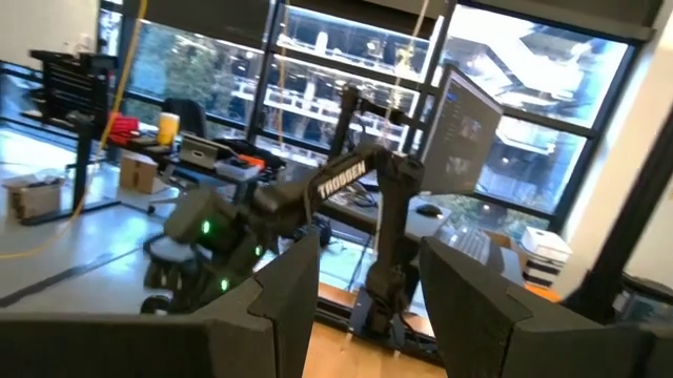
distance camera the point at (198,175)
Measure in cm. 297
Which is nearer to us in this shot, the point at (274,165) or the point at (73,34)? point at (274,165)
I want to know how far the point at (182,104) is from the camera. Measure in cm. 300
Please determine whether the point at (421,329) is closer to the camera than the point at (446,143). Yep
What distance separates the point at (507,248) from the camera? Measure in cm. 153
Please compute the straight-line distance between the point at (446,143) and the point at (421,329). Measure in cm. 54
